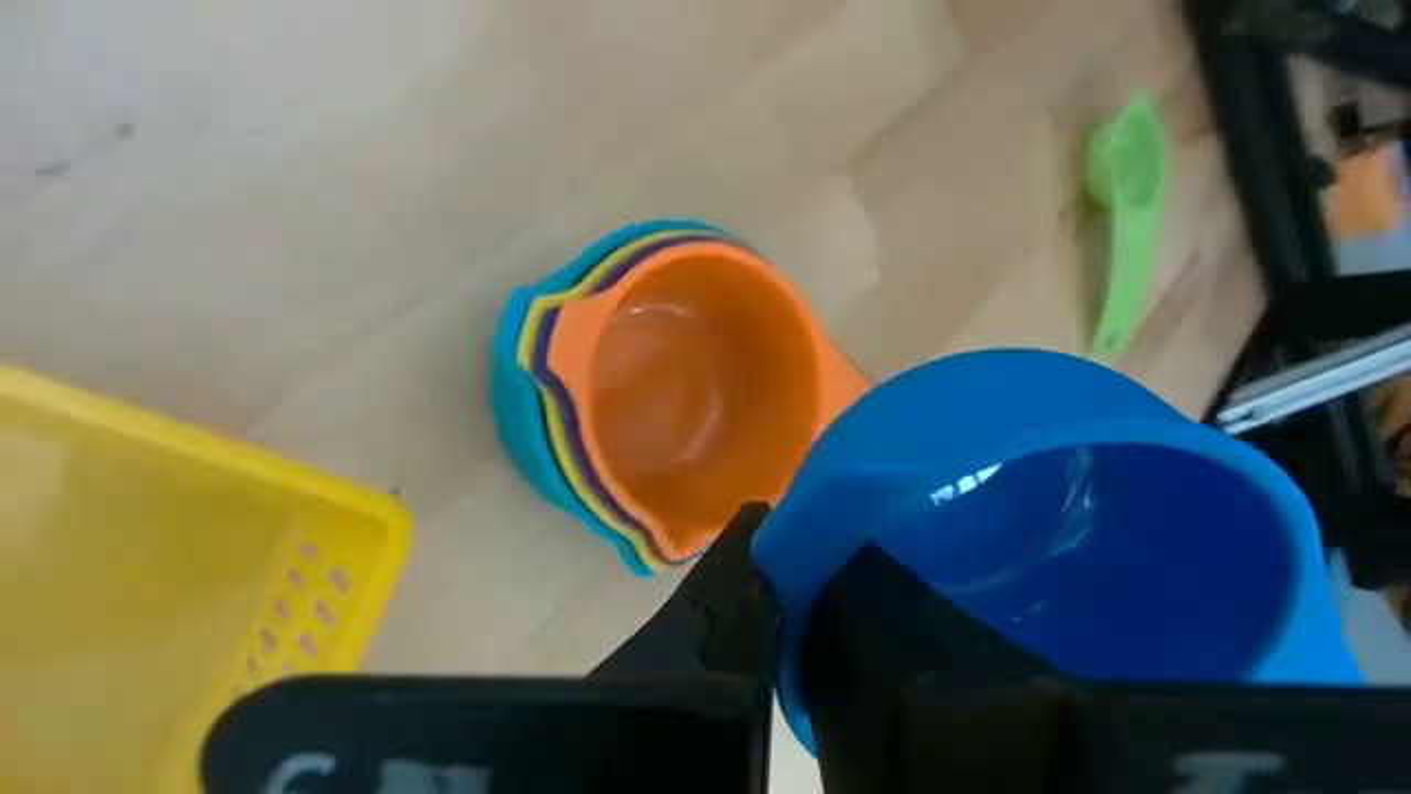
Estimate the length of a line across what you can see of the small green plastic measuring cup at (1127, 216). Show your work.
Physical size ~ 12.3 cm
Endpoints: (1127, 104), (1127, 342)
Size in pixels = 342 - 104 = 238 px
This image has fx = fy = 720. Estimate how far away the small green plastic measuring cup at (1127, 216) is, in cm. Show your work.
Distance = focal length * physical size / size in pixels = 720 * 12.3 / 238 = 37.2 cm
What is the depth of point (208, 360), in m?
0.168
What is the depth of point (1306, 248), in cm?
49.6
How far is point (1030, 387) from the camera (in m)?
0.088
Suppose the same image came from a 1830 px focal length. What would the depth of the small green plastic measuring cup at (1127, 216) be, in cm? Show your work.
Distance = focal length * physical size / size in pixels = 1830 * 12.3 / 238 = 94.6 cm
